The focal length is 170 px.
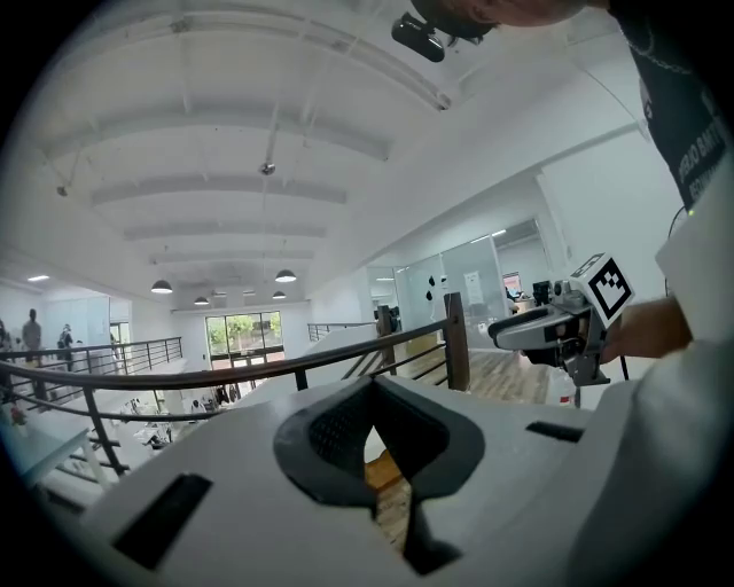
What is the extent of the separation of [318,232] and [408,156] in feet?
11.152

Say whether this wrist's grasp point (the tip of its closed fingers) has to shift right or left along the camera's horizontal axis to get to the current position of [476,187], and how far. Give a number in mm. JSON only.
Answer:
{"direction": "right", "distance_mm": 1097}

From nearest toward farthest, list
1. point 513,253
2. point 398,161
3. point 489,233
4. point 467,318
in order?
1. point 398,161
2. point 489,233
3. point 467,318
4. point 513,253

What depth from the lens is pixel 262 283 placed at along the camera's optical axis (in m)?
6.151

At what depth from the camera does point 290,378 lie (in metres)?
1.954

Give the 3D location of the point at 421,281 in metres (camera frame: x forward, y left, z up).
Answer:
(4.703, -1.486, 0.285)

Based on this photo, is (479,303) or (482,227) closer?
(482,227)

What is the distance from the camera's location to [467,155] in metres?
1.435

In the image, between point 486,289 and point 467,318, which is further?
point 467,318

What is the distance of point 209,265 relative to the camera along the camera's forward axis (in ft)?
15.522

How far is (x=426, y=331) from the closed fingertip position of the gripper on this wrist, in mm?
1502

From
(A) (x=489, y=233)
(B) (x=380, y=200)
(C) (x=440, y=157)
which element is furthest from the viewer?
(A) (x=489, y=233)

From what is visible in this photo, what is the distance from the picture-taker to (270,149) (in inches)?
58.58

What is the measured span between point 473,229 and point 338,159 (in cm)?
276.8

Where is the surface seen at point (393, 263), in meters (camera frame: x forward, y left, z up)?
(4.716, -0.712, 0.792)

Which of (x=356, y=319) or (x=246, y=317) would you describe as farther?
(x=246, y=317)

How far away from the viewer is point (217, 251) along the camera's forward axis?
4.359 m

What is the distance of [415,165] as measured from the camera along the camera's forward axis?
205.0 cm

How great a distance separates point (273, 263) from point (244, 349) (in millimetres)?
3714

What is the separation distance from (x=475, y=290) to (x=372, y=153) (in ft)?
11.014

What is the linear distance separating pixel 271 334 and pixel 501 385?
739.5cm

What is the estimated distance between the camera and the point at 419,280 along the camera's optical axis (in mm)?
4782

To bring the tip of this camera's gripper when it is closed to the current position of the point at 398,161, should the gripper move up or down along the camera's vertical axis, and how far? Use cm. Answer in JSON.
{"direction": "up", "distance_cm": 209.5}

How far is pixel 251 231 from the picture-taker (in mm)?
3907

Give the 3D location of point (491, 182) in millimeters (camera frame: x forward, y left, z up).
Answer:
(1302, -1193, 1057)

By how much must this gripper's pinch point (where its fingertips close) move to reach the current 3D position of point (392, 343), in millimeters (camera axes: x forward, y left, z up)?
(1138, -175, -332)

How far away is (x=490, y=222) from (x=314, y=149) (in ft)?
10.540
